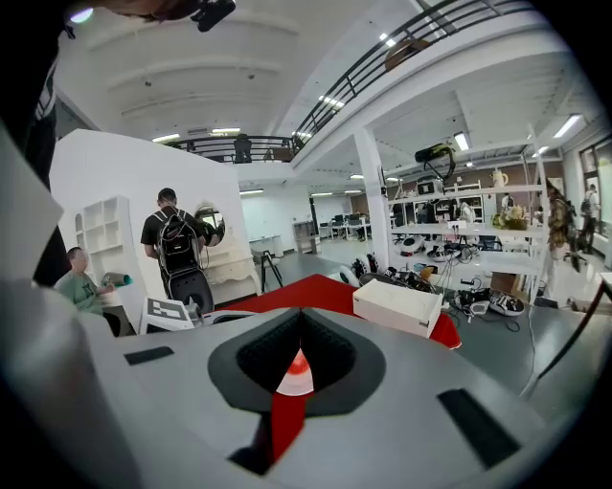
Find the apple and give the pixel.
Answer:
(299, 364)

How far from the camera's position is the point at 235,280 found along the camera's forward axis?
192.5cm

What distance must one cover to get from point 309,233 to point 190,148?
461.3 centimetres

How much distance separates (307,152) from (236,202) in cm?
210.7

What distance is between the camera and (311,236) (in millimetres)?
5309

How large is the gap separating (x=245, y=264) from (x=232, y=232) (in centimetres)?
60.5

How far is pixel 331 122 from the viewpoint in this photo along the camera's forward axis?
2094mm

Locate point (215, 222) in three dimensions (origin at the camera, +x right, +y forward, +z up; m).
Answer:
(-1.274, 1.840, 0.307)

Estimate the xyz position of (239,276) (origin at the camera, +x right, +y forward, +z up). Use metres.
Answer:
(-0.810, 1.666, -0.391)

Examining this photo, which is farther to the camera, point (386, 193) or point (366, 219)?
point (366, 219)

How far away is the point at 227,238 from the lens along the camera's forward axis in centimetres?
192.6

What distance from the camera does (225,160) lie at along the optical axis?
3.49 m

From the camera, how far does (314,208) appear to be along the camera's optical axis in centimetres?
611.8

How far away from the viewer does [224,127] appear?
477.3 cm

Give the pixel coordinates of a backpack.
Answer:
(177,250)

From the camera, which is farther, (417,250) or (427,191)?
(417,250)

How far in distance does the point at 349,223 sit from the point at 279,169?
3893 millimetres

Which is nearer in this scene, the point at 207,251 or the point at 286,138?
the point at 207,251

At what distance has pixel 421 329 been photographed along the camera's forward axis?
0.26 m
